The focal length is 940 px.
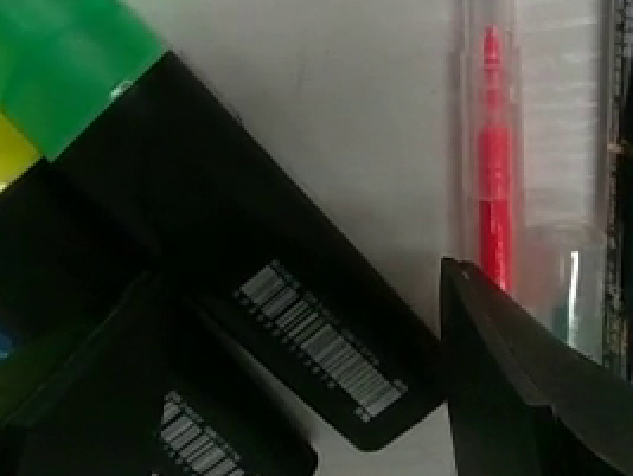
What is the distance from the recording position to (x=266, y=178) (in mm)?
149

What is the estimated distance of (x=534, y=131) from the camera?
0.496ft

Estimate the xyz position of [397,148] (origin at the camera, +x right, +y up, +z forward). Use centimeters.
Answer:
(1.3, 1.5, 15.5)

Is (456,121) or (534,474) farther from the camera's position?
(456,121)

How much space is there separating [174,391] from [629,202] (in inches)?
3.19

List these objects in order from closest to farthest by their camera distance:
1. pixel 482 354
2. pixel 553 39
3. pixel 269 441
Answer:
pixel 482 354
pixel 553 39
pixel 269 441

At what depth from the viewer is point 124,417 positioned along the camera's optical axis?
11.7 centimetres

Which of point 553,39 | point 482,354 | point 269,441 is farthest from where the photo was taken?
point 269,441

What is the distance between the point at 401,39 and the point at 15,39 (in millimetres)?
60

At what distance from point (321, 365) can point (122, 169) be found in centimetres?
4.6

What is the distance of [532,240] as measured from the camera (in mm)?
156

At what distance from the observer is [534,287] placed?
0.517ft

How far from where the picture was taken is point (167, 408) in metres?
0.16

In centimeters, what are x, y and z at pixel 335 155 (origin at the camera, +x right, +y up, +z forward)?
(0.3, 1.4, 15.7)

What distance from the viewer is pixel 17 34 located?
14.0 centimetres

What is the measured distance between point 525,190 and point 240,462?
68 millimetres

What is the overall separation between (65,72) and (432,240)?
0.07 m

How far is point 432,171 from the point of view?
0.16 meters

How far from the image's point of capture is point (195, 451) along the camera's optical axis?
0.544 ft

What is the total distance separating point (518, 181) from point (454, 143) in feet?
0.04

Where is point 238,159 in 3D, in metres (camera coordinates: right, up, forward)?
(-0.012, 0.012, 0.147)

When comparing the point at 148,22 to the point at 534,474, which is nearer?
the point at 534,474

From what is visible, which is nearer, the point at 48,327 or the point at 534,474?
the point at 534,474
